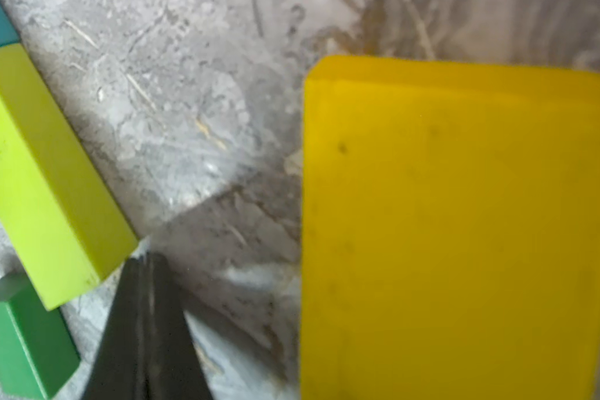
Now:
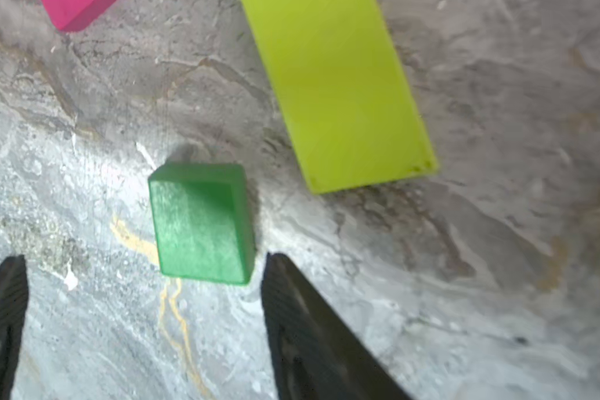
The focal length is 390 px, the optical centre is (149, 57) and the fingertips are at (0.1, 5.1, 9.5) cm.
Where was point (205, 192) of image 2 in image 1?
[15, 307]
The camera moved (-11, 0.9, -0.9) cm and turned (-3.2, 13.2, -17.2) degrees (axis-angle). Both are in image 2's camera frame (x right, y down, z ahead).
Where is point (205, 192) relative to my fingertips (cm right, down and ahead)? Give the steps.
Same point in image 1: (15, 307)
Lens distortion: small
Without the rotation = (15, 307) rotated by (3.2, -13.2, 17.2) degrees = (-165, 240)
Parallax in x = -165 − 205 = -370 px
Pixels from centre = -165 − 149 = -314 px
Depth = (focal length × move right − pixels from centre × move ahead) / parallax = (390 × (-11) − (-314) × (-0.9)) / (-370) = (-4290 − 282.6) / (-370) = -4572.6 / (-370) = 12.4 cm
Right of the camera ≈ 1.8 cm
Down from the camera ≈ 4.0 cm
Offset = (right, down, depth) − fingertips = (1.8, 4.0, 12.4) − (0.1, 5.1, 9.5) = (1.7, -1.1, 2.9) cm
Would closing now pinch that exact spot? no
